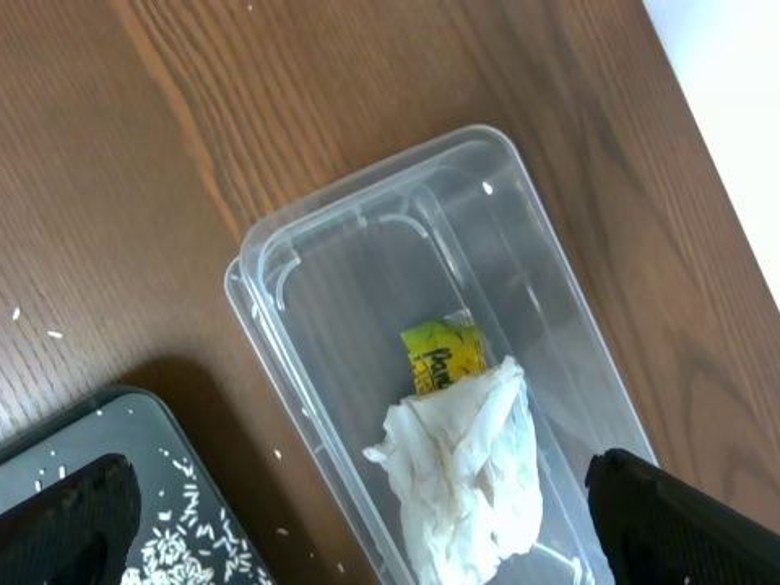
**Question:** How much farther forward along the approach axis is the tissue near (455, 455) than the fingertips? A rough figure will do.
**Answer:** 16 cm.

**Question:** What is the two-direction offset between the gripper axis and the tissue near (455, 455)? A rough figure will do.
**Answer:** Right 6 cm and down 14 cm.

